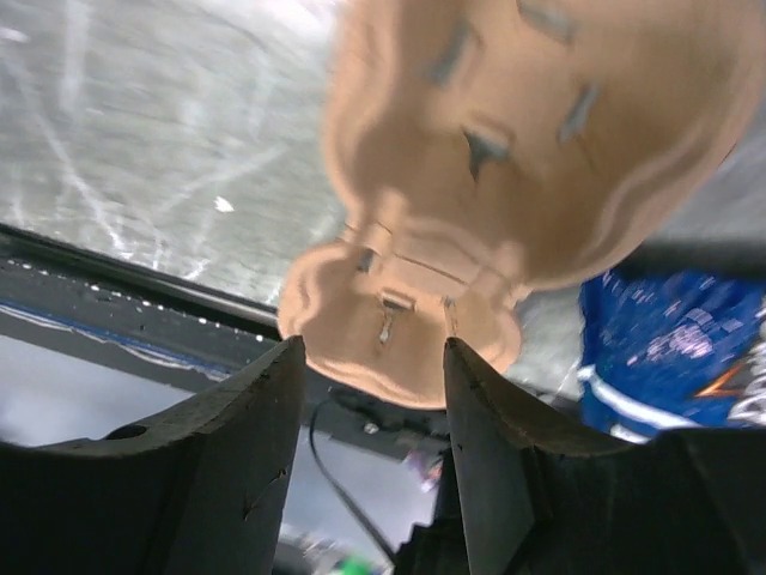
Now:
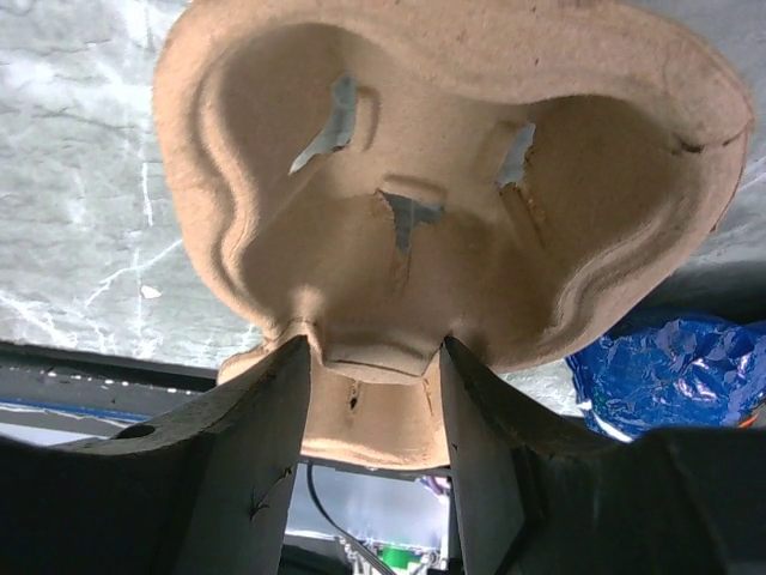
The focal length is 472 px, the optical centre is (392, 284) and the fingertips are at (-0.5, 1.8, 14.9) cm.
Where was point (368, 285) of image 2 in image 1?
[441, 195]
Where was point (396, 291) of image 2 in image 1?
[463, 205]
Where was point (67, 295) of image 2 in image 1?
[146, 199]
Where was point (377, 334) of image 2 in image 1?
[443, 234]
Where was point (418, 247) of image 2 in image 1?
[484, 176]
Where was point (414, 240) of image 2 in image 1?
[482, 170]
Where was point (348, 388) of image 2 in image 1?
[380, 324]
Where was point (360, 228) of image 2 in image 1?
[441, 153]
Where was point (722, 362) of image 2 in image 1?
[714, 311]
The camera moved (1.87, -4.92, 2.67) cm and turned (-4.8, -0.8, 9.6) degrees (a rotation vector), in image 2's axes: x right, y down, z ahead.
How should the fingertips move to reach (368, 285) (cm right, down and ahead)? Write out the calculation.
Same point in image 1: (441, 195)
Lens distortion: small
Without the rotation = (441, 195) rotated by (4.8, 0.8, -9.6) degrees = (429, 146)
Parallax in y = 146 − 285 = -139 px
Pixels from centre = 146 − 284 = -138 px
Depth = (focal length × move down − pixels from centre × move ahead) ÷ parallax = (472 × (-4.92) − (-138) × 2.67) ÷ (-139) = (-2322.24 − (-368.46)) ÷ (-139) = -1953.78 ÷ (-139) = 14.1 cm
Right of the camera = (x − centre x) × depth ÷ focal length = (368 − 392) × 14.1 ÷ 472 = -0.7 cm
Down from the camera = (y − centre y) × depth ÷ focal length = (285 − 284) × 14.1 ÷ 472 = 0.0 cm
From the fingertips = (right, down, depth) − fingertips = (-0.7, 0.0, 14.1) − (-0.5, 1.8, 14.9) = (-0.2, -1.8, -0.8) cm
Is that point where the fingertips would close? no
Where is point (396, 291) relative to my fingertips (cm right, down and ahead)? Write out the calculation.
Same point in image 1: (463, 205)
Lens distortion: small
Without the rotation = (463, 205) rotated by (4.8, 0.8, -9.6) degrees = (453, 152)
Parallax in y = 152 − 291 = -139 px
Pixels from centre = 152 − 284 = -132 px
Depth = (focal length × move down − pixels from centre × move ahead) ÷ parallax = (472 × (-4.92) − (-132) × 2.67) ÷ (-139) = (-2322.24 − (-352.44)) ÷ (-139) = -1969.8 ÷ (-139) = 14.2 cm
Right of the camera = (x − centre x) × depth ÷ focal length = (396 − 392) × 14.2 ÷ 472 = 0.1 cm
Down from the camera = (y − centre y) × depth ÷ focal length = (291 − 284) × 14.2 ÷ 472 = 0.2 cm
From the fingertips = (right, down, depth) − fingertips = (0.1, 0.2, 14.2) − (-0.5, 1.8, 14.9) = (0.6, -1.6, -0.7) cm
Is that point where the fingertips would close? maybe
